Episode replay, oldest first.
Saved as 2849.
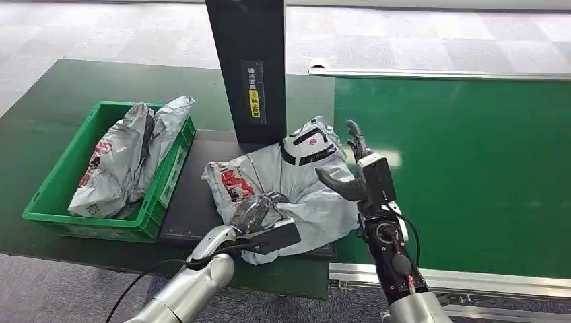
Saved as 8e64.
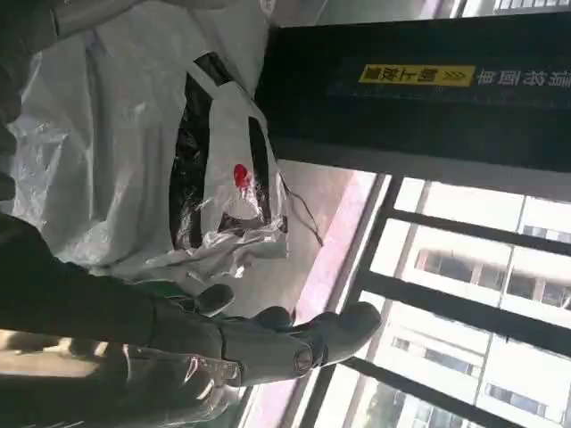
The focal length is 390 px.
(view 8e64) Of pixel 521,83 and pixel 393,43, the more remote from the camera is pixel 393,43.
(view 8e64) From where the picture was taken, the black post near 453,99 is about 29.8cm away.
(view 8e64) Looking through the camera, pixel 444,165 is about 28.5cm away.
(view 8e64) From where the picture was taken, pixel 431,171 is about 29.6cm away.
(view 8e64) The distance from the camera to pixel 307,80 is 37.5cm.
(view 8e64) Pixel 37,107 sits 22.8cm from the camera.
